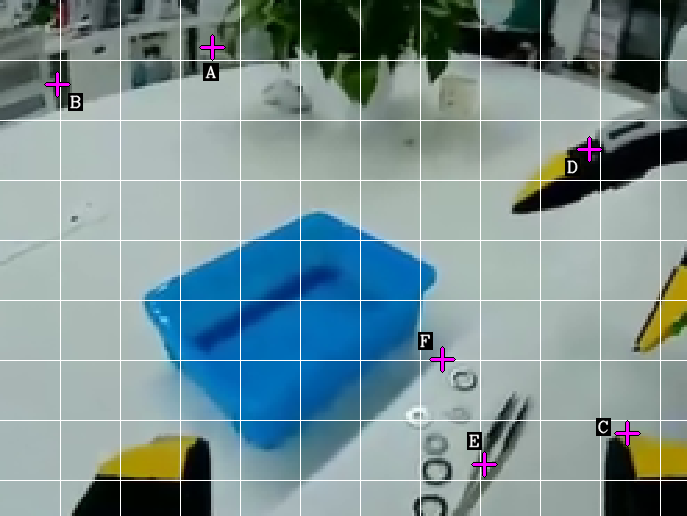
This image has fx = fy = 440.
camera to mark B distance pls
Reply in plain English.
The camera sees mark B at a depth of 2005 millimeters.
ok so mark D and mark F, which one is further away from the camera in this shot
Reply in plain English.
Ranking mark D and mark F by depth, the farther comes out as mark F.
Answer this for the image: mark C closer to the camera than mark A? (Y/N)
Y
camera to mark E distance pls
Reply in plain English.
As far as I can tell, mark E is 234 millimeters from the camera.
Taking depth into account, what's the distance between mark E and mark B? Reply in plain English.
Between mark E and mark B, the distance is 2715 millimeters.
